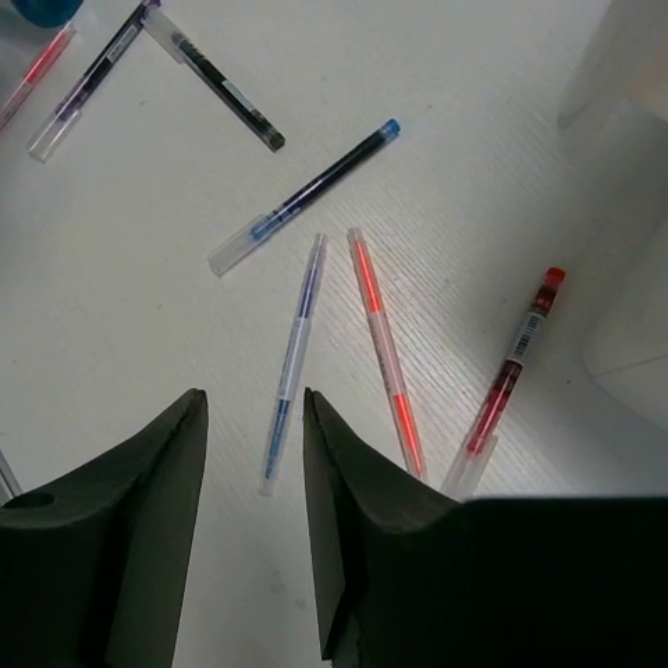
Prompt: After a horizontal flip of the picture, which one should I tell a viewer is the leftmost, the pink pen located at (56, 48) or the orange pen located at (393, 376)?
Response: the orange pen

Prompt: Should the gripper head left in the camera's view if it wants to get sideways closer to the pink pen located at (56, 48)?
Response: yes

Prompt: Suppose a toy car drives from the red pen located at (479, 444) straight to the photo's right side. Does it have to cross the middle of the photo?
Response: no

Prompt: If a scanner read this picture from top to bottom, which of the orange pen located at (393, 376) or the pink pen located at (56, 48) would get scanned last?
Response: the orange pen

